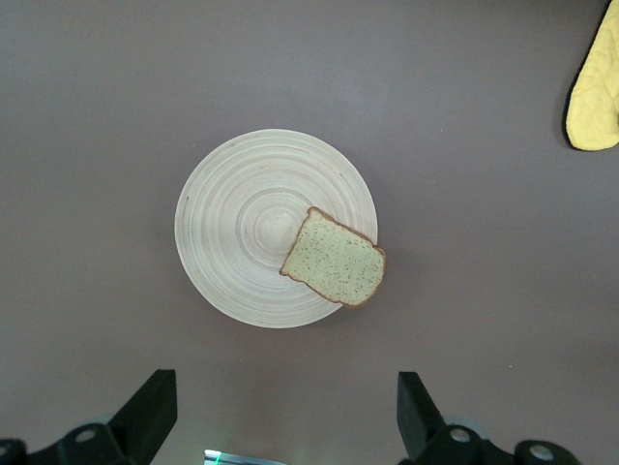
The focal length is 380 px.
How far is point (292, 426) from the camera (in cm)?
66.0
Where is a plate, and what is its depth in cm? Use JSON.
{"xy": [248, 196], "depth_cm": 56.8}
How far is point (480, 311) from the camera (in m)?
0.611
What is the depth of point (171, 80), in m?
0.543
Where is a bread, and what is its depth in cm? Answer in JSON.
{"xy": [334, 259], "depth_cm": 55.3}
